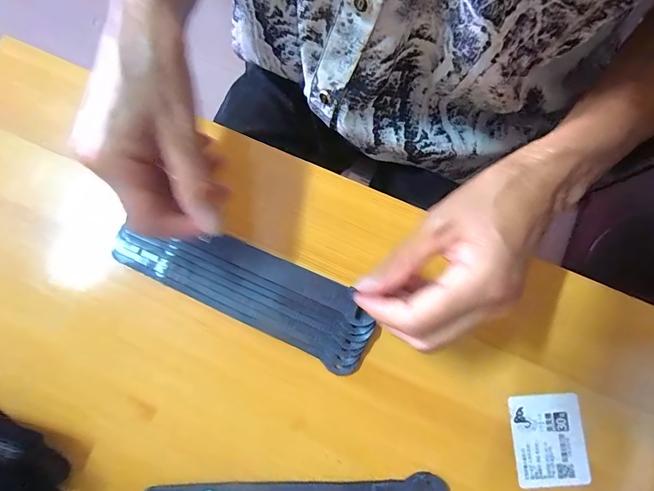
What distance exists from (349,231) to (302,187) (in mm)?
50

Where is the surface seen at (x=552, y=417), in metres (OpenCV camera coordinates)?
(0.160, 0.122, 0.261)

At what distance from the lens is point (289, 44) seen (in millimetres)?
294

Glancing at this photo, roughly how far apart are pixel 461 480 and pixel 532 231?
18.1 cm

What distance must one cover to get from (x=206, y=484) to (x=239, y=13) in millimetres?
344

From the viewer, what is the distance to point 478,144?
31.0 cm

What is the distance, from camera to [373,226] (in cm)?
29.4

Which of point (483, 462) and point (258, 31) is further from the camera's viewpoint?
point (258, 31)

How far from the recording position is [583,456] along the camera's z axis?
25.7 cm

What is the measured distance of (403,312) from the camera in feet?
0.654

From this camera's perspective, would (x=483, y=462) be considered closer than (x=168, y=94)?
No

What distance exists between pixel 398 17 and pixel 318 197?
131 millimetres

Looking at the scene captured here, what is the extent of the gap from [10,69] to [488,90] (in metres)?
0.399

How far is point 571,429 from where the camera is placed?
10.23 inches

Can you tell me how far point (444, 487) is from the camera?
0.830 ft

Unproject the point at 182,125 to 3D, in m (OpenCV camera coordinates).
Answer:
(-0.079, -0.066, 0.204)

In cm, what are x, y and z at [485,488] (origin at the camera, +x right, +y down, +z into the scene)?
(11.1, 16.9, 25.7)

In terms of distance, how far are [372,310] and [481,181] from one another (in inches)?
3.77

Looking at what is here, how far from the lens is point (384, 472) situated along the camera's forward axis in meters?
0.261

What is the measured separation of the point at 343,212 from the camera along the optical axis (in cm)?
29.5

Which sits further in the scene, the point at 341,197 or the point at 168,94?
the point at 341,197
